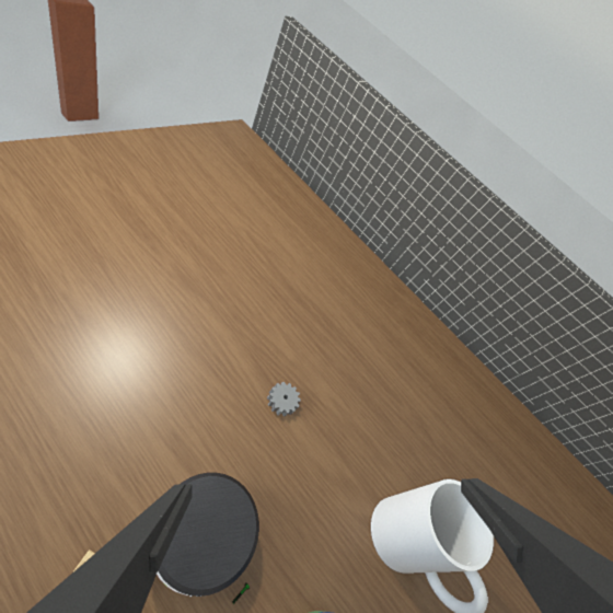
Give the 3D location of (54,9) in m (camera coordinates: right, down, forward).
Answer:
(-0.815, -0.960, 1.182)

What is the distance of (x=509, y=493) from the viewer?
467 millimetres

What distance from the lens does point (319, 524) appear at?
0.358 m

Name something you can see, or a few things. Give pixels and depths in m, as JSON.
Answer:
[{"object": "can", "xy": [211, 536], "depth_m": 0.289}, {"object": "mug", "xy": [419, 545], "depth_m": 0.313}, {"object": "bolt", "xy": [241, 592], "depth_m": 0.301}, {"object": "gear", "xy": [284, 398], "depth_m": 0.405}]

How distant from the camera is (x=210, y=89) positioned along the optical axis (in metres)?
2.039

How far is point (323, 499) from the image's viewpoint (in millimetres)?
373

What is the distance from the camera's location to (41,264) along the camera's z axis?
39.7 centimetres

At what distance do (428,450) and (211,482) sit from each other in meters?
0.275

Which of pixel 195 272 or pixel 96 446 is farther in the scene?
pixel 195 272

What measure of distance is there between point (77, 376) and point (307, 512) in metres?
0.258

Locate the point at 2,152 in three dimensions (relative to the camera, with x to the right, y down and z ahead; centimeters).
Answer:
(-38.1, -19.3, 45.9)

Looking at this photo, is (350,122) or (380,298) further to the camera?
(350,122)

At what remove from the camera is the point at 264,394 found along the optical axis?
412mm

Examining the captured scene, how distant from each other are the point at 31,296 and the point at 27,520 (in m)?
0.210

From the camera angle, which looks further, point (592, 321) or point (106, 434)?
point (592, 321)

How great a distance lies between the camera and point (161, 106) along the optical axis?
176.8 cm

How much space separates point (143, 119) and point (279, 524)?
182.9cm

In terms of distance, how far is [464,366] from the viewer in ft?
1.866
